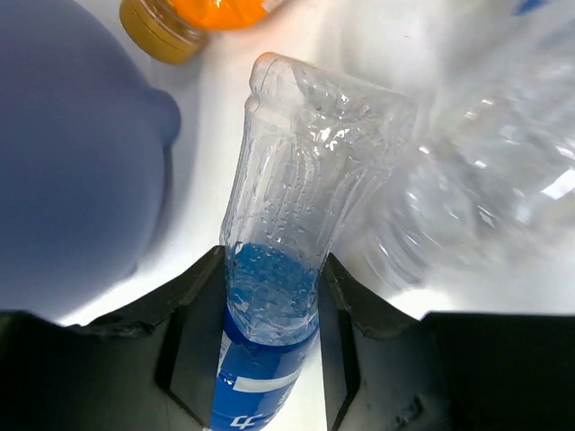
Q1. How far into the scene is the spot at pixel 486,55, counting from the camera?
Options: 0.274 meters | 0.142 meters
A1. 0.142 meters

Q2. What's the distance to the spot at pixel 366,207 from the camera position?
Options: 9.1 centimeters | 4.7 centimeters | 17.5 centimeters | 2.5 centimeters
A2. 17.5 centimeters

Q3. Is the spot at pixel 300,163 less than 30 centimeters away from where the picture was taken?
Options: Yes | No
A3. Yes

